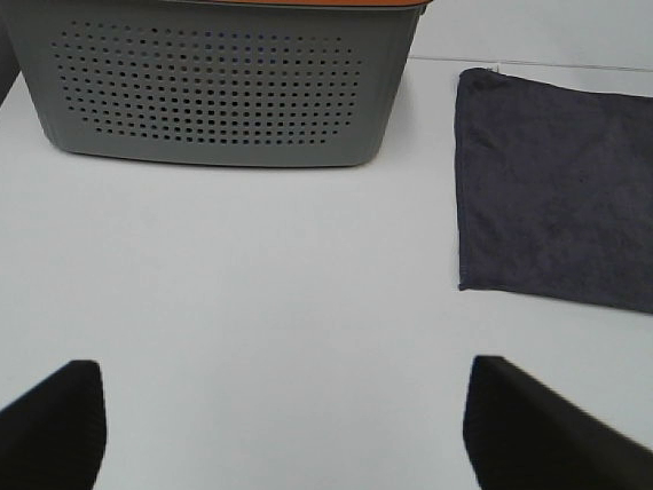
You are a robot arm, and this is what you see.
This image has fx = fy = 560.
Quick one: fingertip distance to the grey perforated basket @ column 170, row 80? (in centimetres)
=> Looks like 40 centimetres.
